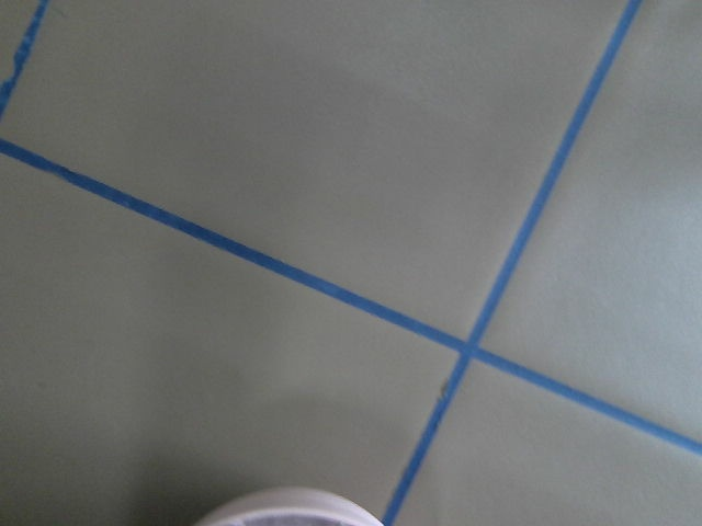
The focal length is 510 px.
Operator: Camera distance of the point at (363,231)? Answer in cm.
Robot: 39.5 cm
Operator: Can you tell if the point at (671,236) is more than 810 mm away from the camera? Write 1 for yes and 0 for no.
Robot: 0
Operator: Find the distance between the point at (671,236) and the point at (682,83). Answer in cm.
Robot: 12.2 cm
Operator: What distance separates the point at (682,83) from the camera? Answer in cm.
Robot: 40.5 cm
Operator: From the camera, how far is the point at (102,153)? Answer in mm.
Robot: 379 mm
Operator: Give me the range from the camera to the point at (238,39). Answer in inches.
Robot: 15.0 in
